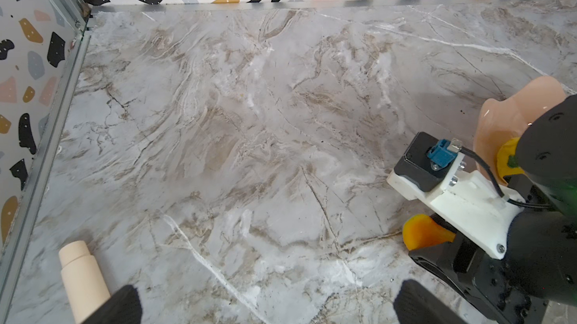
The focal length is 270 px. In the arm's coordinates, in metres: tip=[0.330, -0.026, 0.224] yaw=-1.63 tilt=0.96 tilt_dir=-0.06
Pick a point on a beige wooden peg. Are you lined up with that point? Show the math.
Beige wooden peg: at (81, 277)
Spot straight below the gripper: (264, 301)
Gap right in the image ≈ -0.184 m
Gap up in the image ≈ 0.022 m
Image right, in the arm's axes = (cos(yaw), sin(yaw)) = (cos(-1.63), sin(-1.63)) = (-0.059, -0.998)
Image up, in the arm's axes = (-sin(yaw), cos(yaw)) = (0.998, -0.059)
Move = gap right × image right + gap up × image up = -0.184 × (-0.059, -0.998) + 0.022 × (0.998, -0.059) = (0.033, 0.182) m
Target = tip + move = (0.330, -0.026) + (0.033, 0.182) = (0.363, 0.156) m
Distance to move = √(0.033² + 0.182²) = 0.185 m
Lined up (within 0.02 m)? 0.185 ≥ 0.02, so no
